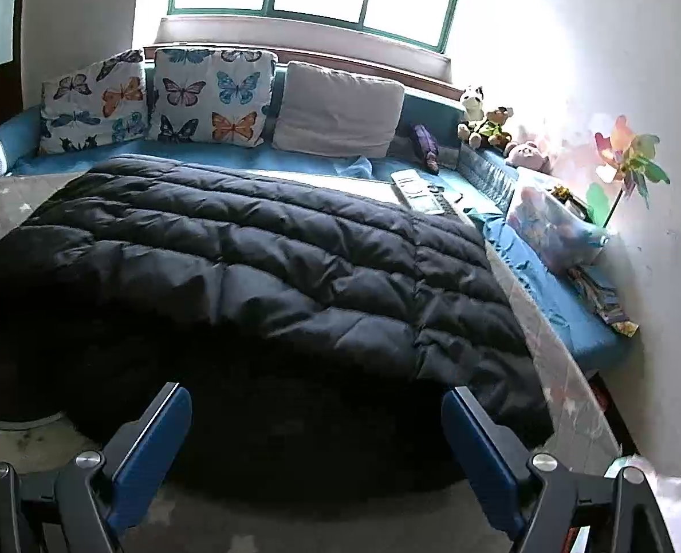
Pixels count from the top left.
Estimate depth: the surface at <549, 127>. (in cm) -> Close to 152.8 cm.
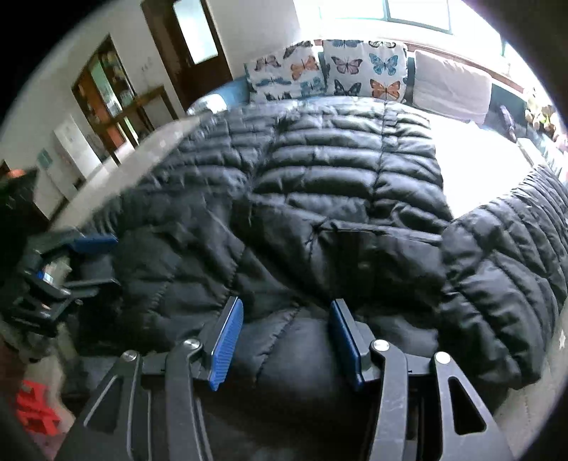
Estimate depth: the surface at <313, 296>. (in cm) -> Close to 14.4 cm.
